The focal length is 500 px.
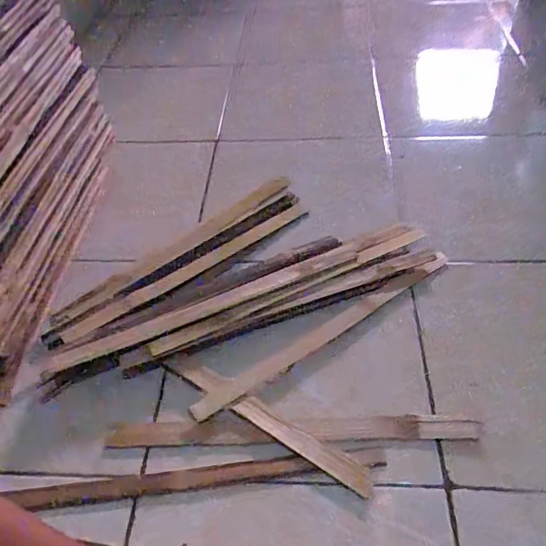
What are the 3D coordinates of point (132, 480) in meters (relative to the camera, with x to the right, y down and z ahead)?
(-0.141, 0.207, 0.503)

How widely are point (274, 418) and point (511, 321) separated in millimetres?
297

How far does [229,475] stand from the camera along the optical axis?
50.2 cm

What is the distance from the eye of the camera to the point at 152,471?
0.508 m

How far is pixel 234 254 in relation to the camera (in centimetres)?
67.1

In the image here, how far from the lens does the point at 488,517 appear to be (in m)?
0.463

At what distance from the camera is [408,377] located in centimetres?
55.4

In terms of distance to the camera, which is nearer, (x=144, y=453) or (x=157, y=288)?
(x=144, y=453)

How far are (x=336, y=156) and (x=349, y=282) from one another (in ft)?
0.568

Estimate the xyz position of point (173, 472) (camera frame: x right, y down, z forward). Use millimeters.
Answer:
(-100, 200, 505)

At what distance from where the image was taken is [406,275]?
64.1 cm

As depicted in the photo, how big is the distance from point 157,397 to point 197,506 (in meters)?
0.125

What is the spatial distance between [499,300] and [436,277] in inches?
3.11

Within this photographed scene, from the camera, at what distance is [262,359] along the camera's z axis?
57.7 cm

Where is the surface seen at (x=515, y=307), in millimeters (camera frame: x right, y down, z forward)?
(285, 40, 592)

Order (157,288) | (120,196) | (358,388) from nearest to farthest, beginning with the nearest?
(358,388) < (157,288) < (120,196)

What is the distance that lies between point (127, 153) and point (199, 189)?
0.113 metres

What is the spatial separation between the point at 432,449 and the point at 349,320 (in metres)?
0.176

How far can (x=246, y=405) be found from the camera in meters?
0.541

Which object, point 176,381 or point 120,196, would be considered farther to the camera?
point 120,196

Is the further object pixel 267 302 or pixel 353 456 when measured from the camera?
pixel 267 302

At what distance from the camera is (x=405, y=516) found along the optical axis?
463 millimetres

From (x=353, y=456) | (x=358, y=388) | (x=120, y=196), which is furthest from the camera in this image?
(x=120, y=196)
